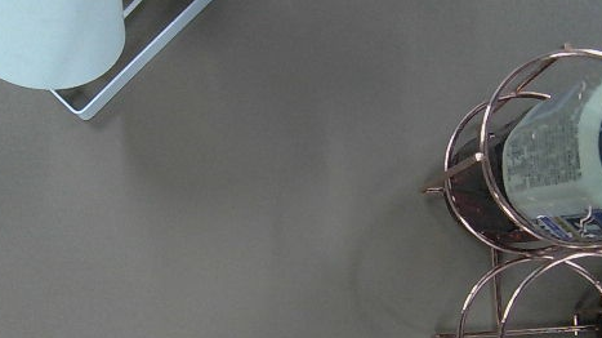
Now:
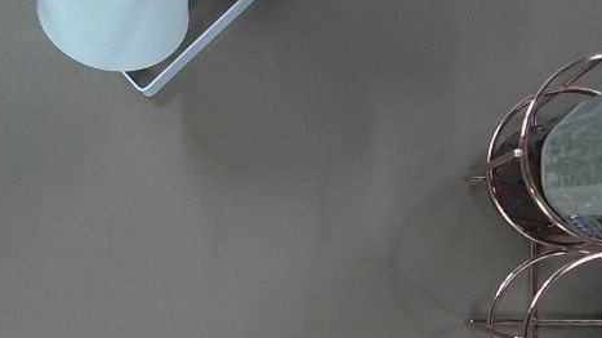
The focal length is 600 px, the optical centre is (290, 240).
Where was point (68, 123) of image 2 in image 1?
out of view
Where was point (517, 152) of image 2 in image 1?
[479, 156]
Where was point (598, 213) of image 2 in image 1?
[569, 212]
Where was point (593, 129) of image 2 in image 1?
[558, 125]
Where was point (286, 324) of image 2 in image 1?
out of view
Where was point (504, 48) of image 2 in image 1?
[451, 58]
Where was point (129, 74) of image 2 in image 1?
[61, 94]
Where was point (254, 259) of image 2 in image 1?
[208, 287]
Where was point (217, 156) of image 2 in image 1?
[162, 180]
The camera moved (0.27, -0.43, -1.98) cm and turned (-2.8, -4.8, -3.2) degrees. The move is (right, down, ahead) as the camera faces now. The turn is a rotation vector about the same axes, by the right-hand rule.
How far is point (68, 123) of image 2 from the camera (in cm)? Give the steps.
In image 1: out of view, so can't triangulate
Depth ≈ 40.5 cm
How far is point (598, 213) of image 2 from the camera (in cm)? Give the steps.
In image 1: (569, 212)
Lens distortion: small
With the camera's turn undone = (569, 212) rotated by (2.8, 4.8, 3.2) degrees = (636, 198)
Parallax in x = 636 - 598 = 38 px
Pixels from centre = 636 - 290 = 346 px
Depth = (focal length × move right - pixels from centre × move ahead) / parallax = (600 × 0.27 - 346 × (-1.98)) / 38 = (162 - (-685.08)) / 38 = 847.08 / 38 = 22.3 cm
